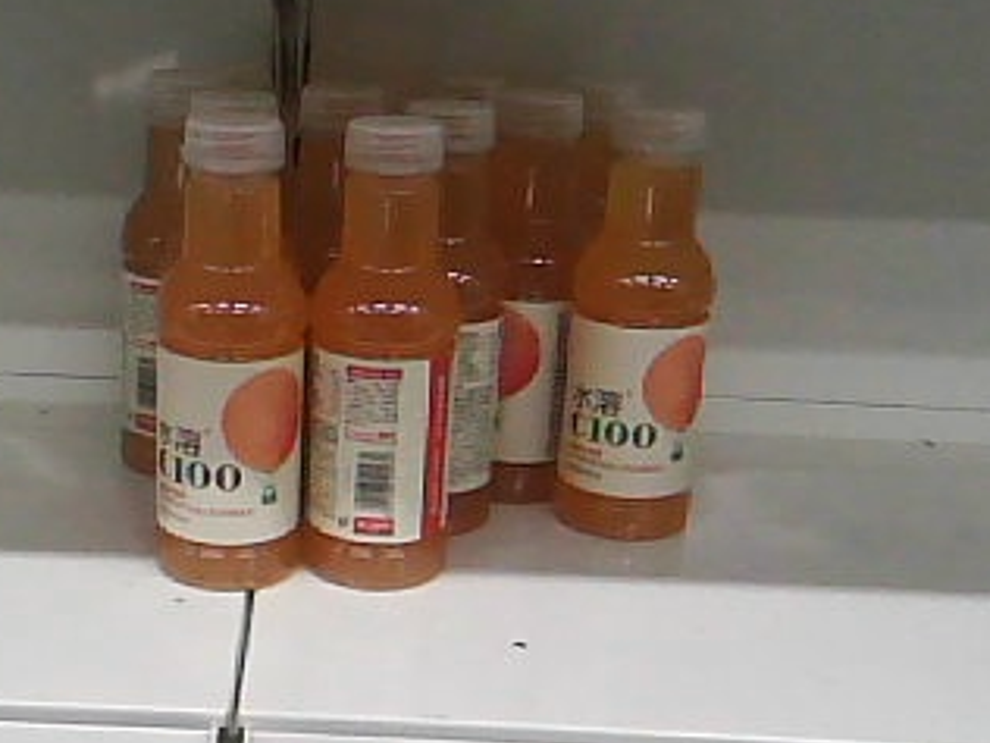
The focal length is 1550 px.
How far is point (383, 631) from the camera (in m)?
0.634
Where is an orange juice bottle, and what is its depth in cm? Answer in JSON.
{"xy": [383, 305], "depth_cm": 62.6}
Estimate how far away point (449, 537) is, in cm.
71.7
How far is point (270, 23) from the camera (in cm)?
80.4
